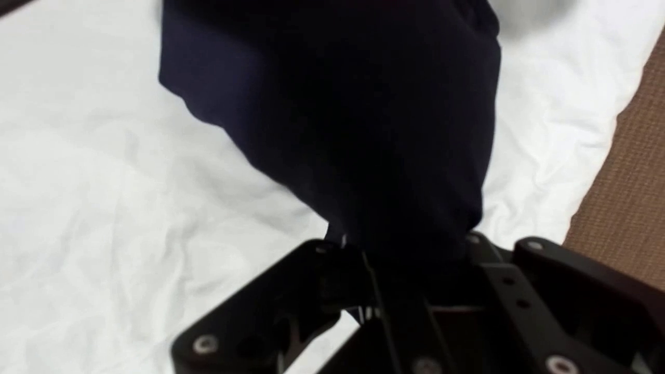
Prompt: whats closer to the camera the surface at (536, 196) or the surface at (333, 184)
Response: The surface at (333, 184)

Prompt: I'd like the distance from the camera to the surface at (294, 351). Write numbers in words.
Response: Eleven centimetres

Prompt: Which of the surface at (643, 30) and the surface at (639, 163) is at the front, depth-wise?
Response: The surface at (643, 30)

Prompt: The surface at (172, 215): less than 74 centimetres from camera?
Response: Yes

